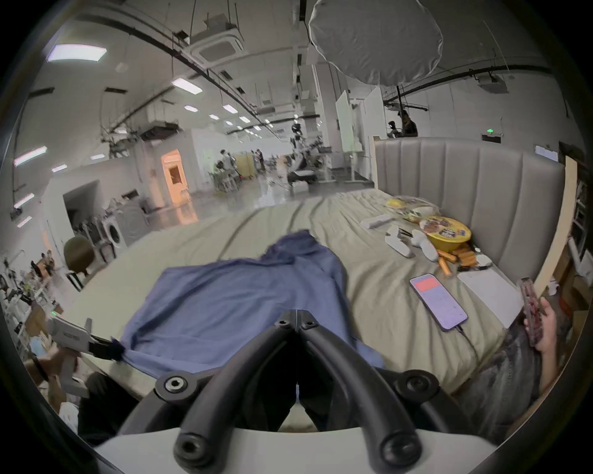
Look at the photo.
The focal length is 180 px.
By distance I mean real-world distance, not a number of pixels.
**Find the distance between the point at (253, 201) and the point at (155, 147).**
They're about 636.4 centimetres apart.

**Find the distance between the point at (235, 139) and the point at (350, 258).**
They're about 797.9 centimetres apart.

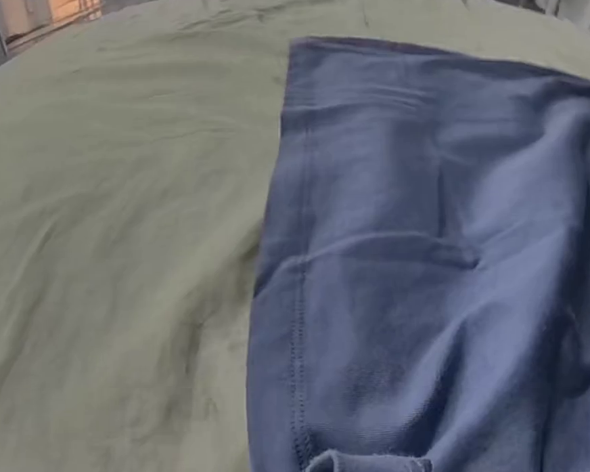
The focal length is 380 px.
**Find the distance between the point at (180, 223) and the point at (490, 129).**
They're about 20.4 centimetres apart.

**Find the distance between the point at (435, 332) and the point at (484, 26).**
They're about 58.2 centimetres apart.

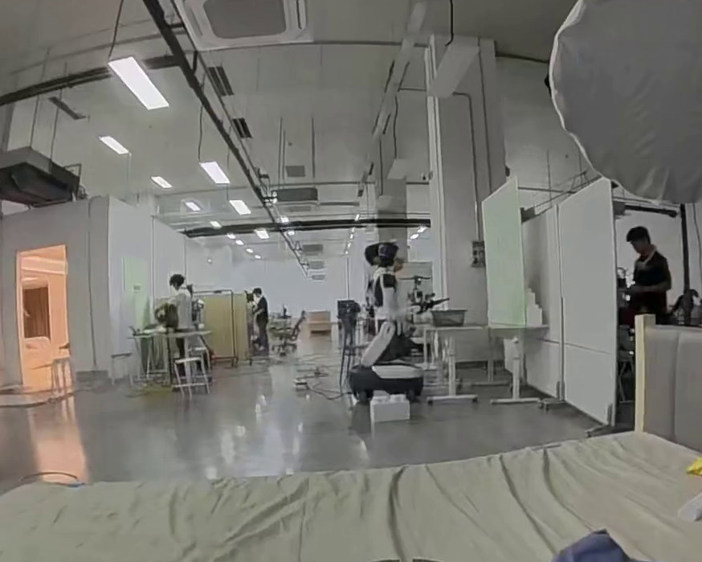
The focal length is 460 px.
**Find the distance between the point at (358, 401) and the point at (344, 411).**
They're about 16.2 centimetres apart.

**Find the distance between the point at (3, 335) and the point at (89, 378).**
They're about 176.7 centimetres apart.

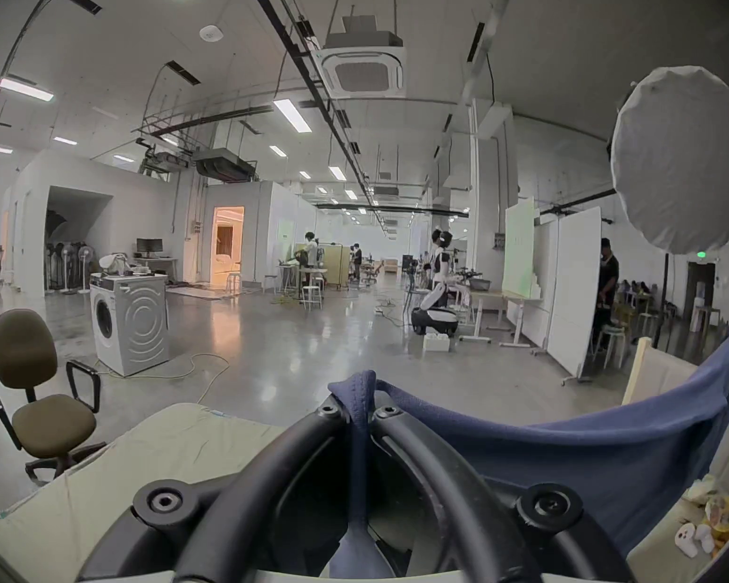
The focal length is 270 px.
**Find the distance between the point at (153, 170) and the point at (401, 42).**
They're about 695.0 centimetres apart.

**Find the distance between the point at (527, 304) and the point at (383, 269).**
They're about 405.3 centimetres apart.

